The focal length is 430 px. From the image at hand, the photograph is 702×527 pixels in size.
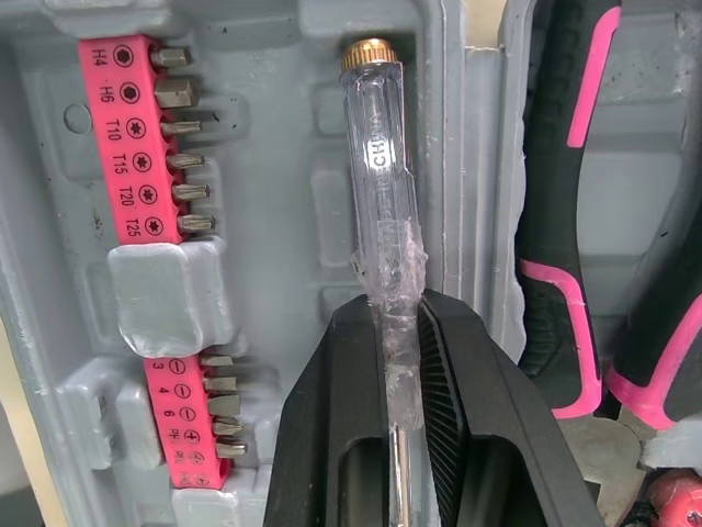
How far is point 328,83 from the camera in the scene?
102 mm

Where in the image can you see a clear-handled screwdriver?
(373, 165)

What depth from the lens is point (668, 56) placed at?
96 mm

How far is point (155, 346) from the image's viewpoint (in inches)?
4.55

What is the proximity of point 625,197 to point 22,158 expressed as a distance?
0.497ft

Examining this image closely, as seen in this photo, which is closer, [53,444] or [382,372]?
[382,372]

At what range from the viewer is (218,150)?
0.110 m

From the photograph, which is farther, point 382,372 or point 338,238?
point 338,238

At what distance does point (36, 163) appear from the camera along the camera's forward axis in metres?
0.113

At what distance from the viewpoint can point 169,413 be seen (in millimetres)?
124

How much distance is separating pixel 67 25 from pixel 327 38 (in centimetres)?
5.5

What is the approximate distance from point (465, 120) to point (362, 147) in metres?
0.023

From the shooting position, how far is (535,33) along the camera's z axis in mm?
94

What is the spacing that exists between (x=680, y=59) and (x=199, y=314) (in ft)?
0.423

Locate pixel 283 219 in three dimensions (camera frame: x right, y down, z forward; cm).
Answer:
(-1.8, -1.2, 11.4)

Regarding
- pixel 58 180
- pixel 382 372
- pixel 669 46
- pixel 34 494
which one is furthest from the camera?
pixel 34 494

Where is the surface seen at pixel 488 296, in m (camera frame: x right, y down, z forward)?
(0.034, 0.008, 0.106)

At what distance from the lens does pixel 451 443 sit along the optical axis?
6.3cm
